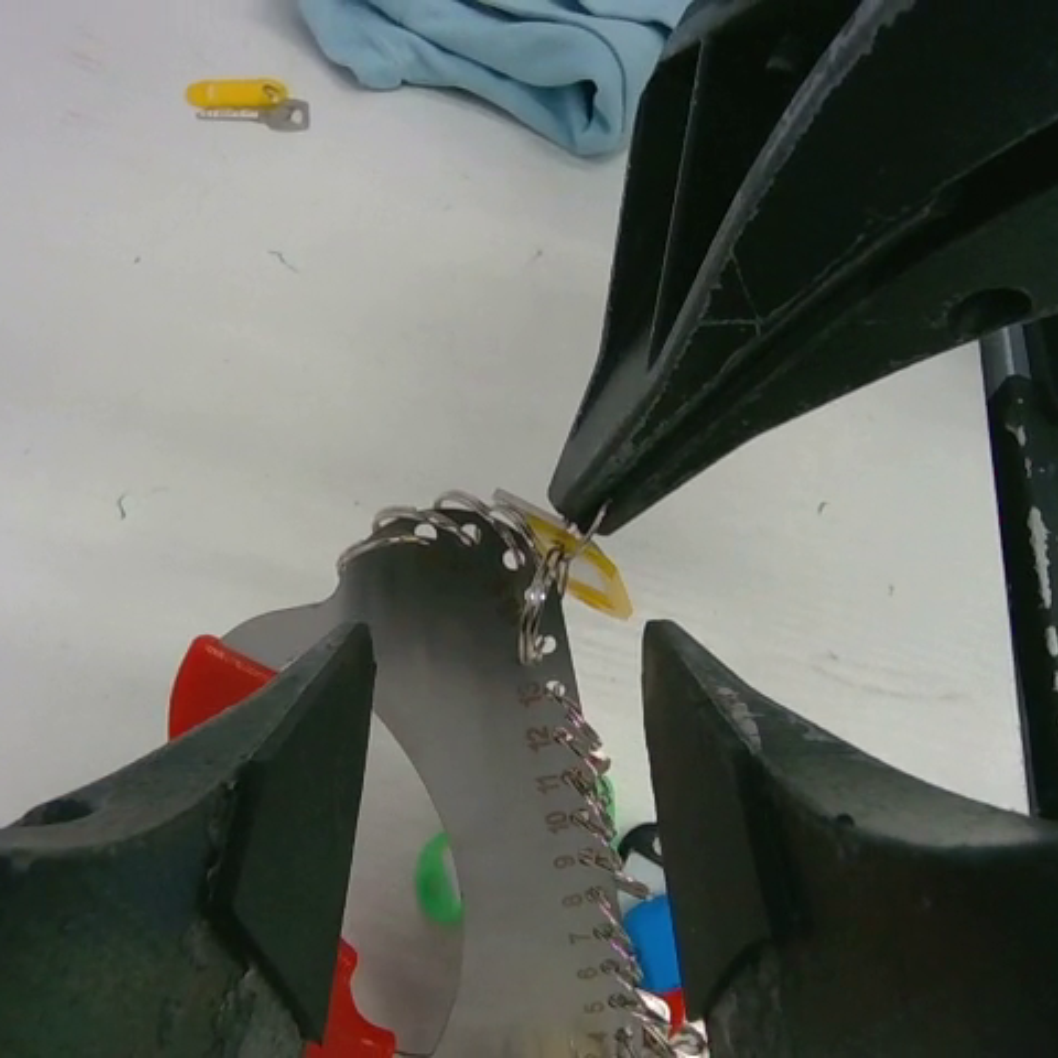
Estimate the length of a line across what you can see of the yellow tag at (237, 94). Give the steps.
Actual size ≈ 4.9 cm
Edges: (186, 94), (287, 94)
Apparent size = 287 − 186 = 101 px
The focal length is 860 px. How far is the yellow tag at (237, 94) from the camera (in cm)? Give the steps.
Distance = focal length × actual size ÷ apparent size = 860 × 4.9 ÷ 101 = 41.7 cm
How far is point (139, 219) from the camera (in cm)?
36.5
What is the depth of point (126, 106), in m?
0.410
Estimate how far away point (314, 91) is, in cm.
43.8
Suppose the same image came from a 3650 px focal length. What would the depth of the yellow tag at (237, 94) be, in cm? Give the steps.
Distance = focal length × actual size ÷ apparent size = 3650 × 4.9 ÷ 101 = 177.1 cm
